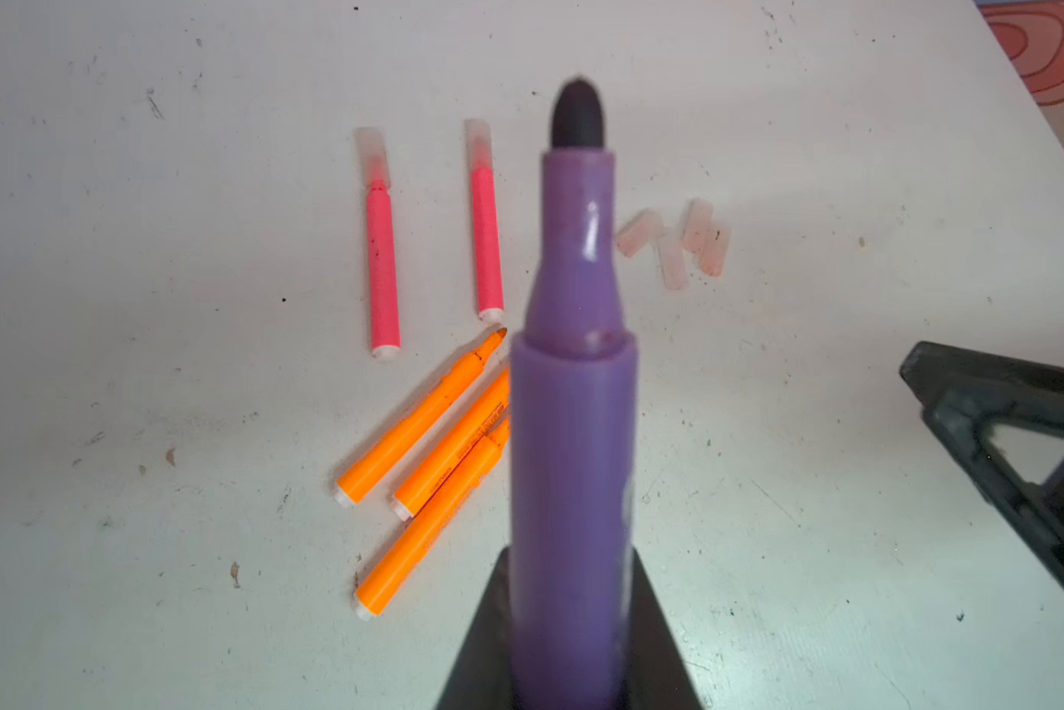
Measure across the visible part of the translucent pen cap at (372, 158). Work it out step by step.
Actual size ~ 4.2 cm
Opposite edges: (367, 128), (377, 187)
Size in pixels = sqrt((377 - 367)**2 + (187 - 128)**2) = 60 px
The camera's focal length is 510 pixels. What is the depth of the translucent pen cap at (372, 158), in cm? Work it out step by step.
Depth = focal length * actual size / size in pixels = 510 * 4.2 / 60 = 35.7 cm
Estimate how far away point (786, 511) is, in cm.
32.8
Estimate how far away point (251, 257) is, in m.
0.30
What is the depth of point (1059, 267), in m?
0.47
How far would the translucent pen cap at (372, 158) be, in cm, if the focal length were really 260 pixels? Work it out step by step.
Depth = focal length * actual size / size in pixels = 260 * 4.2 / 60 = 18.2 cm
